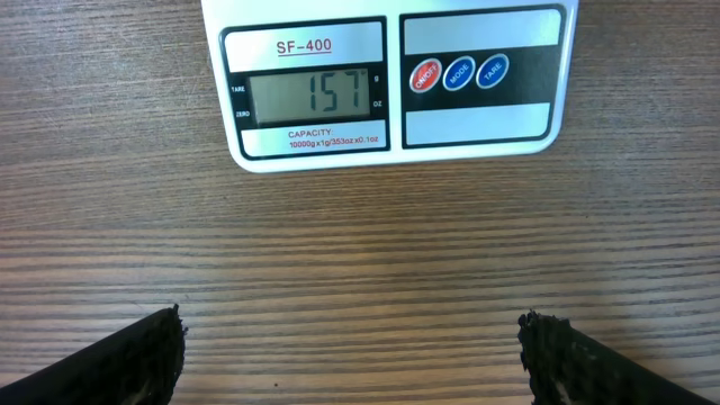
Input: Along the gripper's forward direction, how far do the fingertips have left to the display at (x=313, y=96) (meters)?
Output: 0.09 meters.
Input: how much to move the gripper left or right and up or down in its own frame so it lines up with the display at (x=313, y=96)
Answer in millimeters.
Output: 20 millimeters left; 44 millimeters up.
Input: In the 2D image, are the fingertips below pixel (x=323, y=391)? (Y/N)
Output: N.
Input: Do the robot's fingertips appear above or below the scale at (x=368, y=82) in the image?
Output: Below.
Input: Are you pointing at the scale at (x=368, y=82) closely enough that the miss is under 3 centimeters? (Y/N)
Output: N.
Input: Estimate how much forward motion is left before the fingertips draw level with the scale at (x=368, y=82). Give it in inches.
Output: 4 inches.
